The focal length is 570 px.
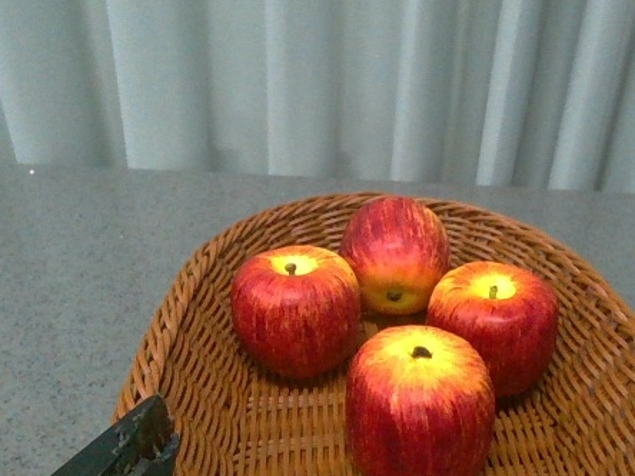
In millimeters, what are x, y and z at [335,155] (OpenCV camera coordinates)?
(22, -97, 682)

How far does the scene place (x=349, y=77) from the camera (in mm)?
658

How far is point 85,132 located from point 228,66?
0.194 meters

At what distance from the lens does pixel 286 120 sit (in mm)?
638

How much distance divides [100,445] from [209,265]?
10.14 inches

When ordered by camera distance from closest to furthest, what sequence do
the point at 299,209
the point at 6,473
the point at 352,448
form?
the point at 352,448, the point at 6,473, the point at 299,209

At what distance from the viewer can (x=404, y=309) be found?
1.139 ft

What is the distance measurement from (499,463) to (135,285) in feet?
0.966

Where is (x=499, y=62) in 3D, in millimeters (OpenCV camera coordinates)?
(191, -183, 600)

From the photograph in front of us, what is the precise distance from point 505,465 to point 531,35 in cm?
47.1

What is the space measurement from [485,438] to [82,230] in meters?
0.415

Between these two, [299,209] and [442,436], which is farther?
[299,209]

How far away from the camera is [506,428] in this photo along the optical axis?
283mm

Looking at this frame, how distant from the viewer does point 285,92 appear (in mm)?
624

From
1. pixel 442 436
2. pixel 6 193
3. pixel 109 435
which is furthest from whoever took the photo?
pixel 6 193

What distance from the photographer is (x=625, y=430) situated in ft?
0.798

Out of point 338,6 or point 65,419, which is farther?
point 338,6

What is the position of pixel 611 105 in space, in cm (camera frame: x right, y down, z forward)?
(31.6, -14.3, 60.7)

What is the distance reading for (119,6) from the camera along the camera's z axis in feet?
1.969

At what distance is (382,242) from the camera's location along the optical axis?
33.5 cm

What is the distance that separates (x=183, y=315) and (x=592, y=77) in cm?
50.7

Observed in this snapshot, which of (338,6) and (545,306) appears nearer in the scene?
(545,306)

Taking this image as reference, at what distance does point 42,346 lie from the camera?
0.369 metres
